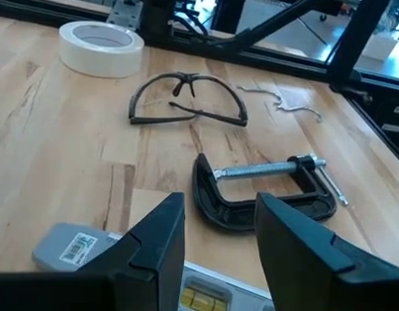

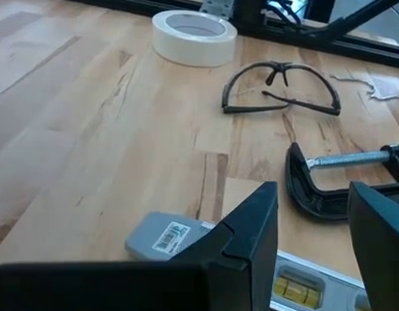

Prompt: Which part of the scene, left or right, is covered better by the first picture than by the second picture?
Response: Right.

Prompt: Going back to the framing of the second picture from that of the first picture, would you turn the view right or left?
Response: Left.

